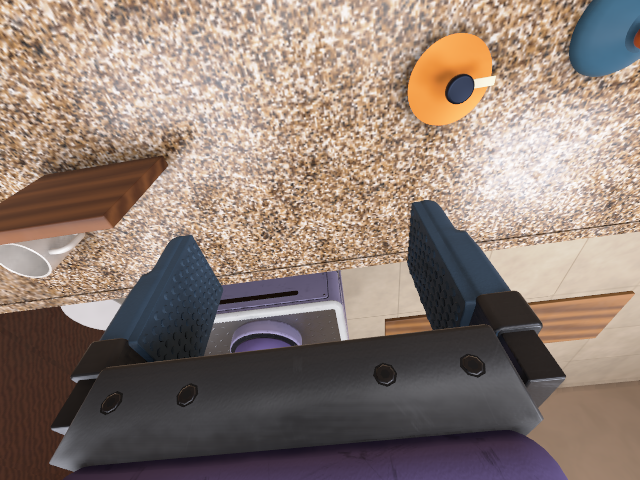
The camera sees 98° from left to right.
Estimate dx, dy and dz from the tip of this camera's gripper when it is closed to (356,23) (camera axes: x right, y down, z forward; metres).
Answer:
(0.054, -0.290, 0.236)

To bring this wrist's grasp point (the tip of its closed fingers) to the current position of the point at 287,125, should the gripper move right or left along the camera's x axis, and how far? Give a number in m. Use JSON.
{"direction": "left", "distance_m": 0.046}

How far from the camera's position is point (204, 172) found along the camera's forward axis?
49.5 cm

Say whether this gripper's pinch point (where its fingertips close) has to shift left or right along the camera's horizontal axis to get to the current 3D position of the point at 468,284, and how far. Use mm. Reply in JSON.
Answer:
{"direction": "right", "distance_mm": 49}

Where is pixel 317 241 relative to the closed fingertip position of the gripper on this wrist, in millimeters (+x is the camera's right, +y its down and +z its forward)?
(1, -2, 475)

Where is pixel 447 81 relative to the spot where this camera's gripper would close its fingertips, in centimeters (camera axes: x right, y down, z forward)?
(18.7, -23.0, 26.4)

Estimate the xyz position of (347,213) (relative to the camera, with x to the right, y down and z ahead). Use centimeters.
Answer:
(5.5, -5.3, 56.1)

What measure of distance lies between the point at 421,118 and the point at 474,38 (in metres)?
0.11

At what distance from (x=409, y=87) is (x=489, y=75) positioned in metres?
0.11

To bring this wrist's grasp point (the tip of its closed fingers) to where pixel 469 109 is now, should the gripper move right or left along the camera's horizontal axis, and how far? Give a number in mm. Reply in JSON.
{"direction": "right", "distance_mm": 232}

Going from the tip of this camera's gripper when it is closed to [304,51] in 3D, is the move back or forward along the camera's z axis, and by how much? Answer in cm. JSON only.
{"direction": "forward", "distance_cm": 25.4}

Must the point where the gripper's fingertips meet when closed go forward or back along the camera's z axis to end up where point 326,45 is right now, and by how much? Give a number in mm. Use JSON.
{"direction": "forward", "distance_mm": 250}

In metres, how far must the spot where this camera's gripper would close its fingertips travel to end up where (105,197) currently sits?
0.38

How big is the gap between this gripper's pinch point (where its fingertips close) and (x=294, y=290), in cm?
62.4

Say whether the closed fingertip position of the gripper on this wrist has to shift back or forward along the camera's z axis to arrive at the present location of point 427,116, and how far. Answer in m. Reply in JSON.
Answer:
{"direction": "forward", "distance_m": 0.293}

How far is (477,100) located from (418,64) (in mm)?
109

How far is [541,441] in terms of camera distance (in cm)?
307.8

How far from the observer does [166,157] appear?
0.47m

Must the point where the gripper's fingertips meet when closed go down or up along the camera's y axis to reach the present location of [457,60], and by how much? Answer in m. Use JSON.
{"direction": "up", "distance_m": 0.249}

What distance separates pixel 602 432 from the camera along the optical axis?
305.8 cm
